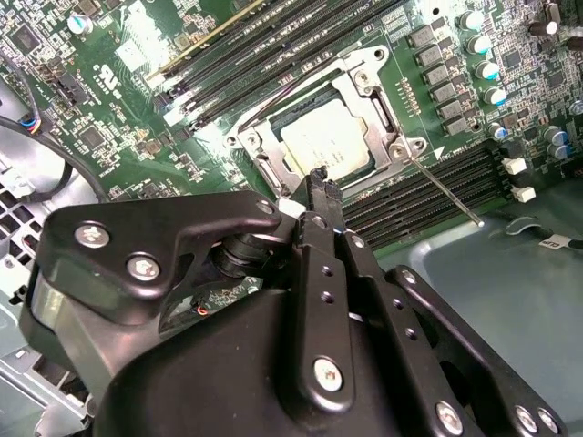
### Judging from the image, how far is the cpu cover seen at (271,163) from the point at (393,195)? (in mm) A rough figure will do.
77 mm

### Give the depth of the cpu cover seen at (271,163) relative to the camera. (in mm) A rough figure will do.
213 mm

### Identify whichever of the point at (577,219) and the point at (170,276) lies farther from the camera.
the point at (577,219)

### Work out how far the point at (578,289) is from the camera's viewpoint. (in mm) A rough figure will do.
164 mm

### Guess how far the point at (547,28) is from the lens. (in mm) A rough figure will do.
167 mm

